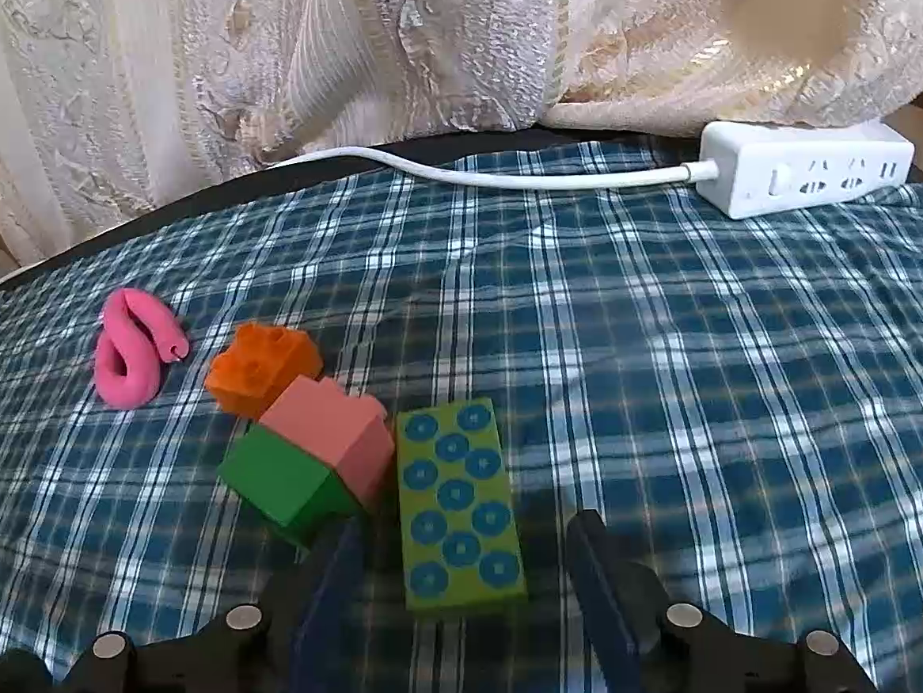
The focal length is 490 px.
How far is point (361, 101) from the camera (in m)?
0.27
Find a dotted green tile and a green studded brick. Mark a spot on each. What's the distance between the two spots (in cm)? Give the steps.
Dotted green tile: pixel (462, 554), depth ≈ 11.3 cm
Green studded brick: pixel (295, 489), depth ≈ 11.2 cm
Difference in the image plane ≈ 4.3 cm
Depth difference = 11.3 − 11.2 = 0.1 cm
Straight-line distance = √(difference in the image plane² + depth difference²) = √(4.3² + 0.1²) = 4.3 cm
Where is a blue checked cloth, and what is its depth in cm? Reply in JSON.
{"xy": [836, 418], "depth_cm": 13.1}
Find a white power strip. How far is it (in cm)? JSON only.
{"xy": [770, 168], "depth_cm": 18.7}
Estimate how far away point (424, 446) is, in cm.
13.4
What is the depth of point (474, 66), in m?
0.22
